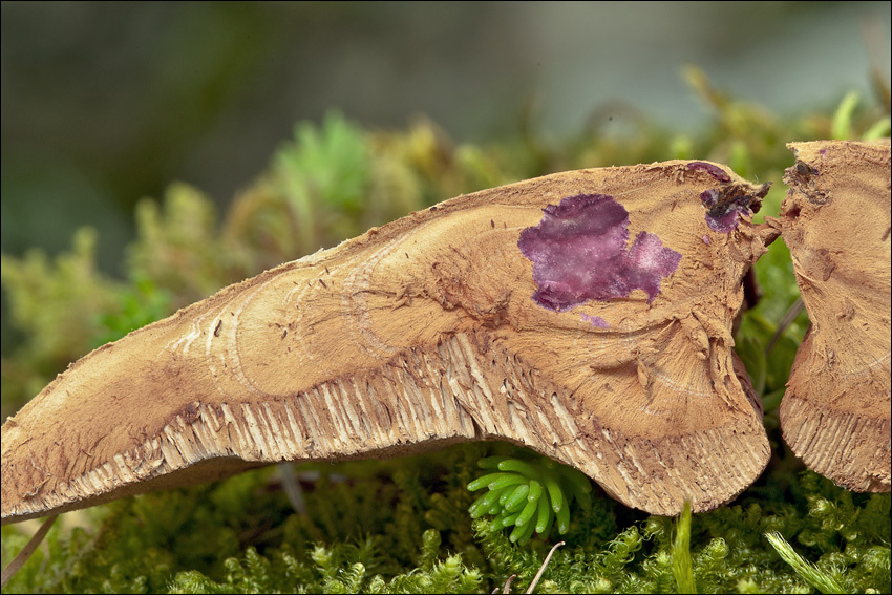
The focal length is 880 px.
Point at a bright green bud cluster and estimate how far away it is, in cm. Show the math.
Position in the image: (529, 495)
Endpoints: (468, 488), (591, 496)
Span in pixels = √((591 - 468)² + (496 - 488)²) = 123 px
Physical span ≈ 1.0 cm
Depth = focal length × physical span / span in pixels = 880 × 1.0 / 123 = 7.2 cm
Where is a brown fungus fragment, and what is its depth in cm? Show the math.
Position in the image: (840, 310)
Endpoints: (836, 143), (846, 486)
Span in pixels = √((846 - 836)² + (486 - 143)²) = 343 px
Physical span ≈ 2.6 cm
Depth = focal length × physical span / span in pixels = 880 × 2.6 / 343 = 6.7 cm
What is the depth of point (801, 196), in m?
0.069
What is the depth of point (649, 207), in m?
0.072
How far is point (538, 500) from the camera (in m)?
0.074
